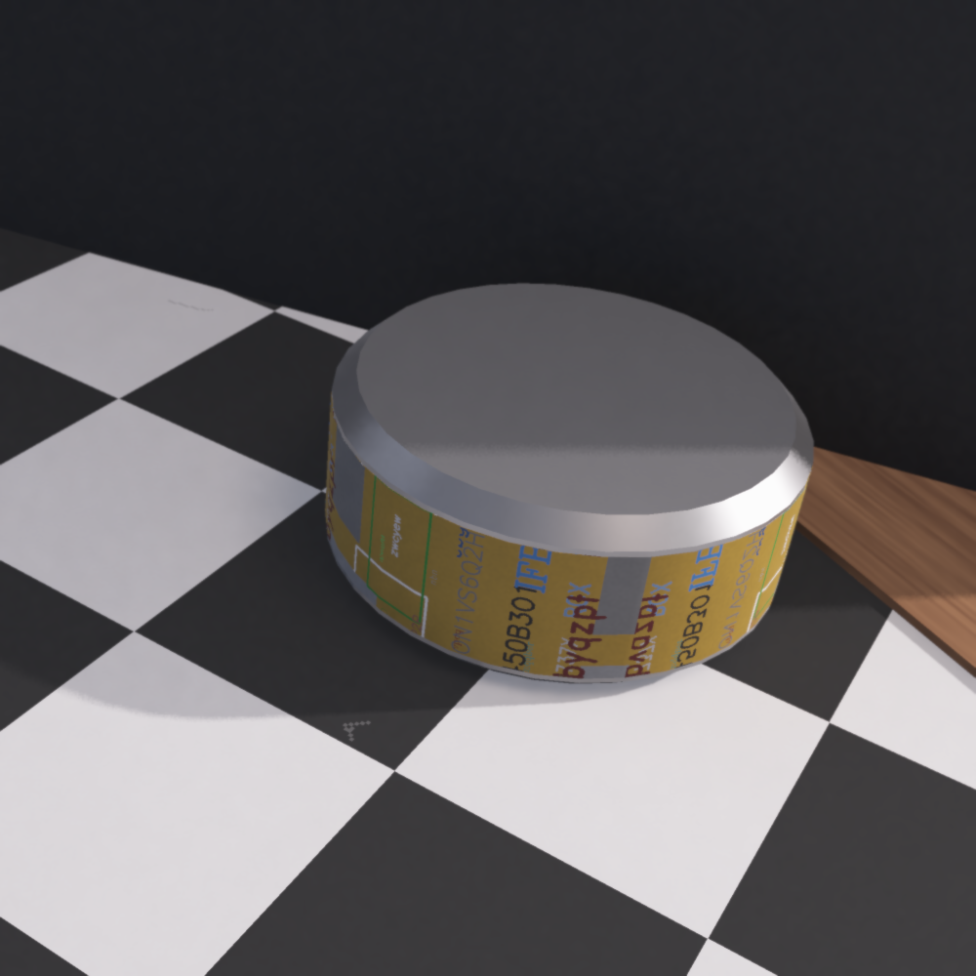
Q: The can near (x=562, y=481) — depth (centimeters)? Number only.
A: 21.3
Q: Tell me how far into the scene the surface at (x=7, y=509) sits, measured from the camera. I need it in centimeters. Number only.
A: 24.8
Q: Tell me if the surface at (x=69, y=334) is nearer to the camera than 60 centimetres. Write 1 for yes and 0 for no.
A: 1
Q: Work out how far the surface at (x=643, y=578) is from the camera's viewpoint. I need it in centimeters. Number only.
A: 21.0
Q: camera to the surface at (x=904, y=333) distance pls
I need it in centimeters. Number only.
A: 27.4
Q: Find the depth of the surface at (x=786, y=2). I need it in centimeters. Number only.
A: 24.9
